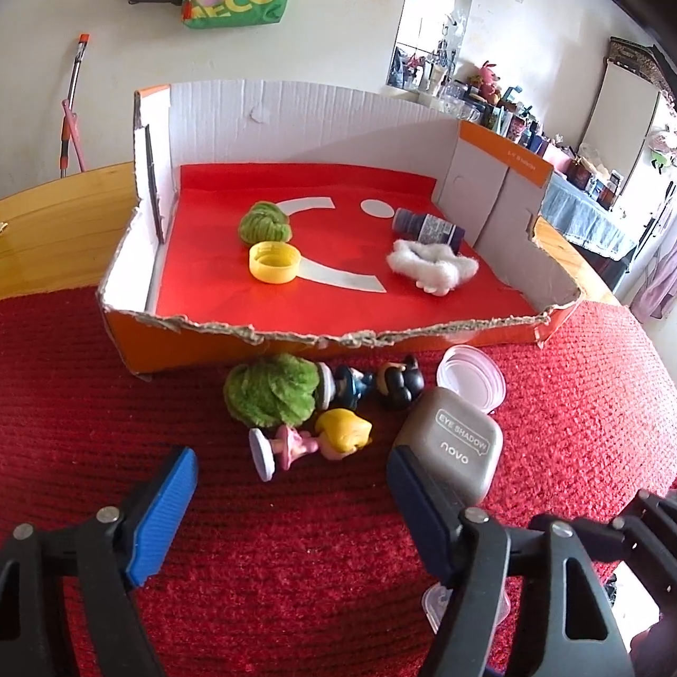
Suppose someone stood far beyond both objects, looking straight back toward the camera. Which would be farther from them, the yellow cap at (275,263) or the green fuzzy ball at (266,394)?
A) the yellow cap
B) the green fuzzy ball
B
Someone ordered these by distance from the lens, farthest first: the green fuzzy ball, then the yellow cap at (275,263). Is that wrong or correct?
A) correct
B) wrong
B
